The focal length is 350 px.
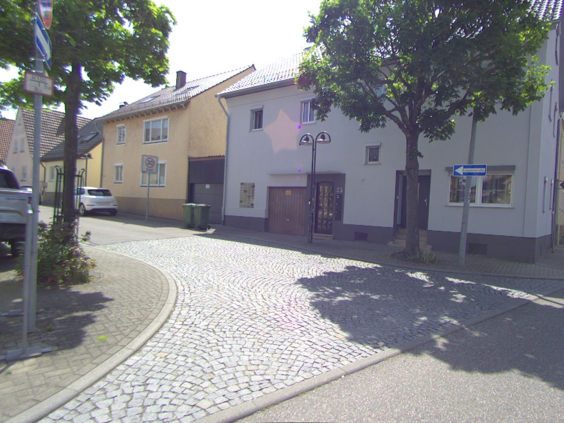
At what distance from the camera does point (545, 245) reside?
14.8 meters

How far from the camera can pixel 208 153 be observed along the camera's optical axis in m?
21.5

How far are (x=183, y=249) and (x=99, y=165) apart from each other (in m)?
19.8

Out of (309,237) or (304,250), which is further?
(309,237)

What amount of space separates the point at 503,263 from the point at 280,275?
6.53m

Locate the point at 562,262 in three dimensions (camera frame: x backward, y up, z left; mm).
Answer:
(-10118, -1472, -8520)

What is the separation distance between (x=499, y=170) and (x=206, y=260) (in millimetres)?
9180

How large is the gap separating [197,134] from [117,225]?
313 inches

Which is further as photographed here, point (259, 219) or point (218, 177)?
point (218, 177)

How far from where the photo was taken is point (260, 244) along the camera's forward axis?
1104 centimetres

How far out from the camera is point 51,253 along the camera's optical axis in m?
5.65

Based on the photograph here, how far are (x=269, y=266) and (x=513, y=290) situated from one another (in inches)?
201

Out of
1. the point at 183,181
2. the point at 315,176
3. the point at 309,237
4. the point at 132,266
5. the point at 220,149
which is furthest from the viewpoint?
the point at 220,149

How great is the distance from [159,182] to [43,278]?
16.9m

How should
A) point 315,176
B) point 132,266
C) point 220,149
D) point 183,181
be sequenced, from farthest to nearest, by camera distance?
point 220,149
point 183,181
point 315,176
point 132,266

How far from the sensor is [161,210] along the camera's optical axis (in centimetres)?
2139

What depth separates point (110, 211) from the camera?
20905mm

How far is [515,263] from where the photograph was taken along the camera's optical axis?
9.43m

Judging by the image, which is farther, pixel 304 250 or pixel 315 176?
pixel 315 176

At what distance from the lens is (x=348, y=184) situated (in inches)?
539

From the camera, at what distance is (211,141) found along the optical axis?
21.5 m

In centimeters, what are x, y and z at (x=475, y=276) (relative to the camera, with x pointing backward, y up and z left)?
(-783, -144, -450)

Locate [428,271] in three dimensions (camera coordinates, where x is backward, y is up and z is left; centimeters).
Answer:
(-803, -137, -346)
